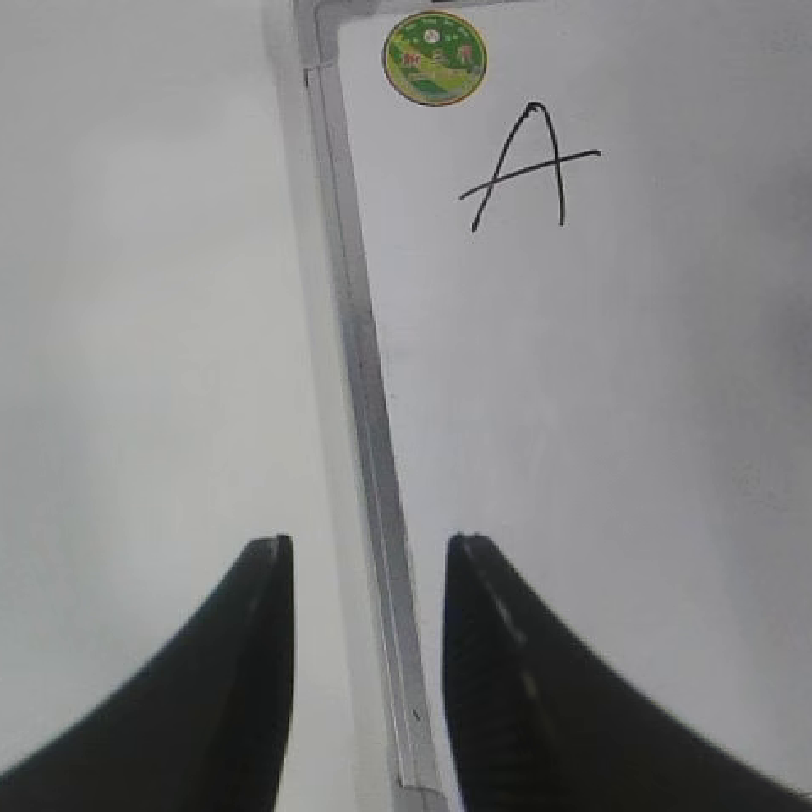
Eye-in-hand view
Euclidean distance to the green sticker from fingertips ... 40 centimeters
